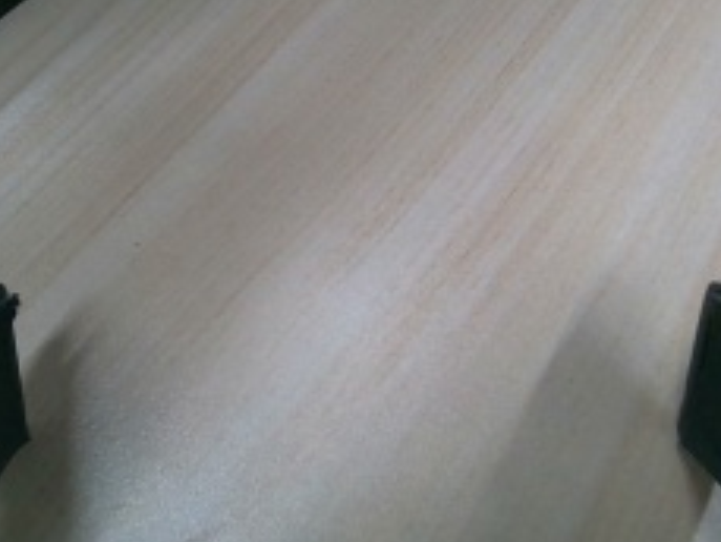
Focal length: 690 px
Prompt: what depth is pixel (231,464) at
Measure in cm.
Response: 9.4 centimeters.

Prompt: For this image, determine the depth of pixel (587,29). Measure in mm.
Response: 139 millimeters.

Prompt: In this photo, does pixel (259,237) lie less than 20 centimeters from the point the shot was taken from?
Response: Yep.

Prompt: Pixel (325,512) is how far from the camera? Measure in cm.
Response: 9.3 centimeters.

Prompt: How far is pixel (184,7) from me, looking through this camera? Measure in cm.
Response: 12.9 centimeters.

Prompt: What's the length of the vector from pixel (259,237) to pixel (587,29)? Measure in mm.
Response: 79 millimeters.

